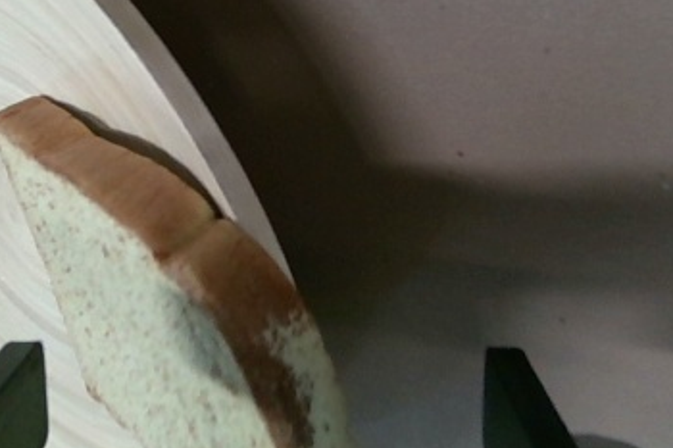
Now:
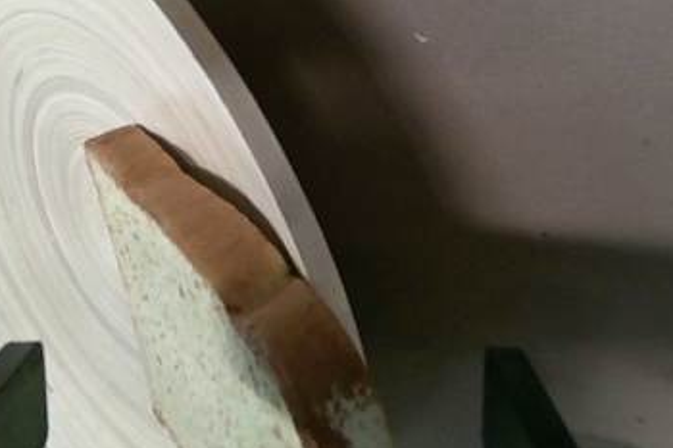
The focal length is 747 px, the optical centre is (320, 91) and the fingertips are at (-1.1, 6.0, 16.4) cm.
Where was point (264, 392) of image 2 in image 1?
[200, 331]
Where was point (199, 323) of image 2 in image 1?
[126, 280]
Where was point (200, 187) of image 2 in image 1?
[115, 147]
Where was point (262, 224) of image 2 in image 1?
[182, 172]
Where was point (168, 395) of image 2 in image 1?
[101, 367]
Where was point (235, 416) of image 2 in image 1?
[172, 367]
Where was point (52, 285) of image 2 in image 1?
out of view
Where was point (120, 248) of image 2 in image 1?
[36, 224]
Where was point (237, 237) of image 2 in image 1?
[158, 187]
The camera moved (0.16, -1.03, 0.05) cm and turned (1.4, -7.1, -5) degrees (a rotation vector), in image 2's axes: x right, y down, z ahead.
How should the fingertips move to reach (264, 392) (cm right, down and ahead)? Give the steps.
Same point in image 1: (200, 331)
Lens distortion: small
With the camera's turn undone = (200, 331) rotated by (-1.4, 7.1, 5) degrees = (272, 340)
Shift in y = 340 - 392 = -52 px
Pixels from centre = 340 - 91 = 249 px
Depth = (focal length * move down - pixels from centre * move ahead) / shift = (747 * (-1.03) - 249 * 0.05) / (-52) = (-769.41 - 12.45) / (-52) = -781.86 / (-52) = 15.0 cm
Right of the camera = (x - centre x) * depth / focal length = (264 - 320) * 15.0 / 747 = -1.1 cm
Down from the camera = (y - centre y) * depth / focal length = (392 - 91) * 15.0 / 747 = 6.0 cm
From the fingertips = (right, down, depth) - fingertips = (-1.1, 6.0, 15.0) - (-1.1, 6.0, 16.4) = (0.0, 0.0, -1.4) cm
Between the fingers? yes
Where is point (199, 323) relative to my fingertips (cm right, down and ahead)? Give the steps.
Same point in image 1: (126, 280)
Lens distortion: small
With the camera's turn undone = (126, 280) rotated by (-1.4, 7.1, 5) degrees = (205, 281)
Shift in y = 281 - 323 = -42 px
Pixels from centre = 281 - 91 = 190 px
Depth = (focal length * move down - pixels from centre * move ahead) / shift = (747 * (-1.03) - 190 * 0.05) / (-42) = (-769.41 - 9.5) / (-42) = -778.91 / (-42) = 18.5 cm
Right of the camera = (x - centre x) * depth / focal length = (199 - 320) * 18.5 / 747 = -3.0 cm
Down from the camera = (y - centre y) * depth / focal length = (323 - 91) * 18.5 / 747 = 5.7 cm
From the fingertips = (right, down, depth) - fingertips = (-3.0, 5.7, 18.5) - (-1.1, 6.0, 16.4) = (-1.9, -0.3, 2.1) cm
Between the fingers? no
